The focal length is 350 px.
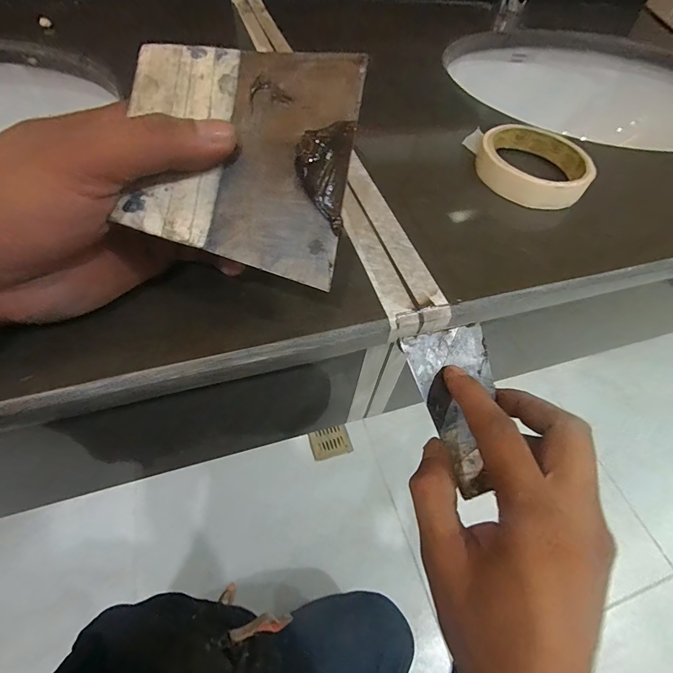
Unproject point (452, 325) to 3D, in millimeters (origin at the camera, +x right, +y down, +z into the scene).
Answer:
(71, -7, 216)

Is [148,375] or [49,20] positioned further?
[49,20]

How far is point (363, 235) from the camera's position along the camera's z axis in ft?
0.782

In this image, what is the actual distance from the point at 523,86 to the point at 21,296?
79.0 cm

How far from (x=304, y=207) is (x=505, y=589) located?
18.4 centimetres

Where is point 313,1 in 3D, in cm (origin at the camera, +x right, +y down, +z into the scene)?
(-3.6, -52.9, 55.7)

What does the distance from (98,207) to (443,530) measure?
20.9 centimetres

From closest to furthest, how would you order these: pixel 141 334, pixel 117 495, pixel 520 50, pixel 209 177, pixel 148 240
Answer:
pixel 209 177, pixel 148 240, pixel 141 334, pixel 520 50, pixel 117 495

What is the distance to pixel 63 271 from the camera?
0.151 metres

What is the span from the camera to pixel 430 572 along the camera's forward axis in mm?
171

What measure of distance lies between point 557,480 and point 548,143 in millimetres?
280

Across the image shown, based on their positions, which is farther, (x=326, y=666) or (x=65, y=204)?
(x=326, y=666)

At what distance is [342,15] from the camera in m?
0.591

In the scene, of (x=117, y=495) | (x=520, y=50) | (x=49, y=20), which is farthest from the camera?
(x=117, y=495)

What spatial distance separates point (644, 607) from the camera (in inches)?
30.63

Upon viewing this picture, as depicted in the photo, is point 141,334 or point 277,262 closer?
point 277,262

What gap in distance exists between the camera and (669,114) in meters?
0.552

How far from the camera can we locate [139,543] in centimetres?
79.8

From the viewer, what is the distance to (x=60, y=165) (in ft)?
0.407

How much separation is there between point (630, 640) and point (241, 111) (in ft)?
3.900

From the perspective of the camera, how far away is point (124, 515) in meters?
0.801

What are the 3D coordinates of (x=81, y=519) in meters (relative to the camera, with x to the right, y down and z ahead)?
(-0.558, 0.400, 0.773)

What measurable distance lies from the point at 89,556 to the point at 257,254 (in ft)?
3.099
